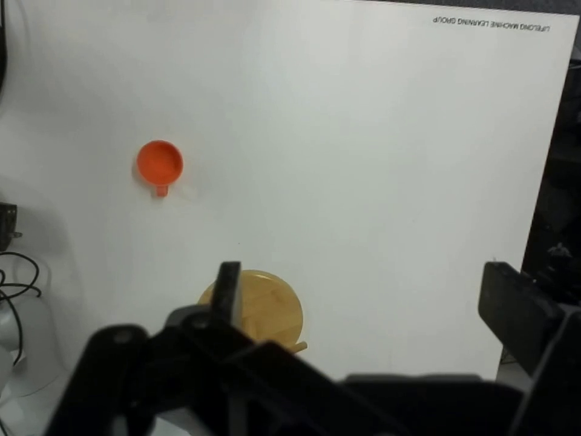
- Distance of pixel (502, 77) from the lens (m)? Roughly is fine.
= 0.60
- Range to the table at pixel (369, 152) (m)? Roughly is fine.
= 0.62
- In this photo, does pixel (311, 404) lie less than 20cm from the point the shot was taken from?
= Yes.
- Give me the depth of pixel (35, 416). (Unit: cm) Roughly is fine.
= 61
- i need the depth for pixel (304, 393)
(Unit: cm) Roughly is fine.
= 8
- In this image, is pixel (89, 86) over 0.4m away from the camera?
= Yes.
